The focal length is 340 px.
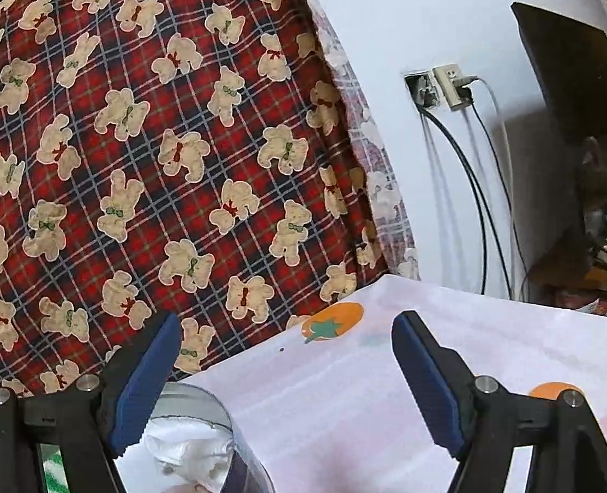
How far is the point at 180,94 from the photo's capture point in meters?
0.38

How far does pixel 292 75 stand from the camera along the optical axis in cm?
43.9

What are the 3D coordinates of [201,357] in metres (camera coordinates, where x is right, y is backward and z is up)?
(-0.140, -0.435, -0.157)

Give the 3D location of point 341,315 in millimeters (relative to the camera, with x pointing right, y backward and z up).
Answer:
(53, -455, -95)

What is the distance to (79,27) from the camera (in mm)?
310

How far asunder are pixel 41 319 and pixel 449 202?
27.06 inches

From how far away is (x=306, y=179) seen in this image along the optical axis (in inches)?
18.28

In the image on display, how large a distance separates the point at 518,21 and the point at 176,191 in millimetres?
662

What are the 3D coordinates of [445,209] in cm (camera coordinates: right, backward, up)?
(26.6, -58.5, 6.6)

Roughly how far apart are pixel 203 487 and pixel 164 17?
514 millimetres

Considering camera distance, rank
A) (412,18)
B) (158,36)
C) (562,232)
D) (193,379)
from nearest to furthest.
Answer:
(158,36) → (193,379) → (412,18) → (562,232)

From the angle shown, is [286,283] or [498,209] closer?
[286,283]

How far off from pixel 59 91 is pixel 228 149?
0.815ft

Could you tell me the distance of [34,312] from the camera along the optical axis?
1.048ft

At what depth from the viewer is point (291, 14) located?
0.41m

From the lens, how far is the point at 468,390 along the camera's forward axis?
0.07 m

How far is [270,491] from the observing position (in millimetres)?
188

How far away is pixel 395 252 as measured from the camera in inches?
19.55

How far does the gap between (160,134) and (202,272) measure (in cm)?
18.5

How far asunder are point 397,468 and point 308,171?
382 mm

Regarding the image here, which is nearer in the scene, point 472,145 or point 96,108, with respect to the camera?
point 96,108

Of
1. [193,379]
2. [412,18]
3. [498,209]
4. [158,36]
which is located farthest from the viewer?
[498,209]
